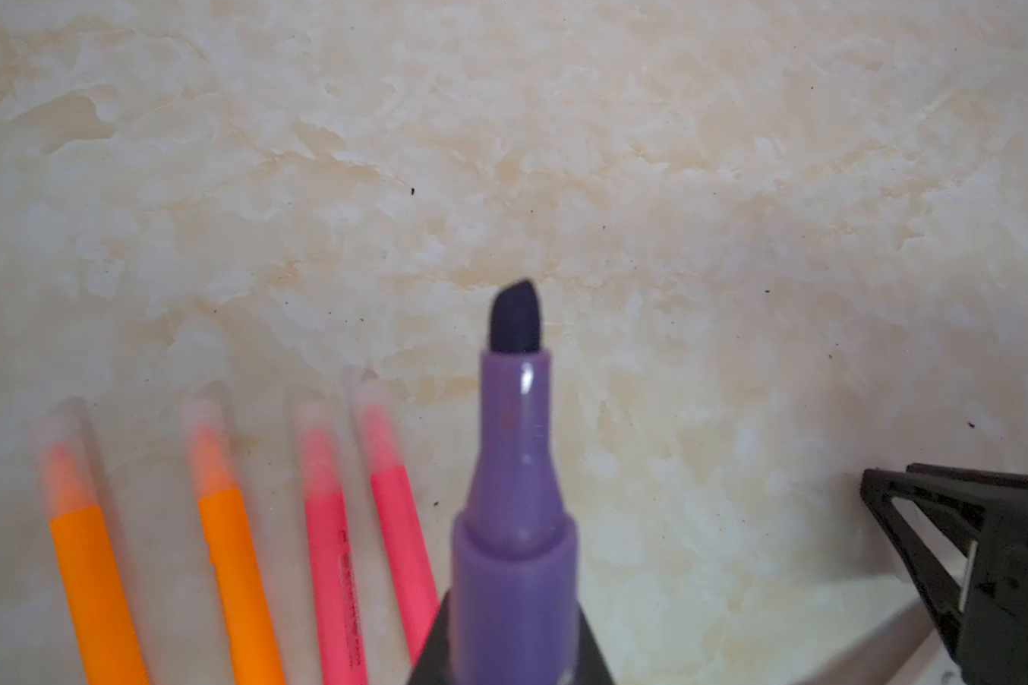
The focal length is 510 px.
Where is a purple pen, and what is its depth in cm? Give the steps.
Pixel: (512, 596)
Edges: (452, 531), (576, 531)
Size in the image = 576 − 452 = 124 px
True size ≈ 1.4 cm
Distance = focal length × true size / size in the image = 510 × 1.4 / 124 = 5.8 cm
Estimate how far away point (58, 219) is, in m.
0.23
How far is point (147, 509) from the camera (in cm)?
19.7
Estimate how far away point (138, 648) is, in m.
0.18
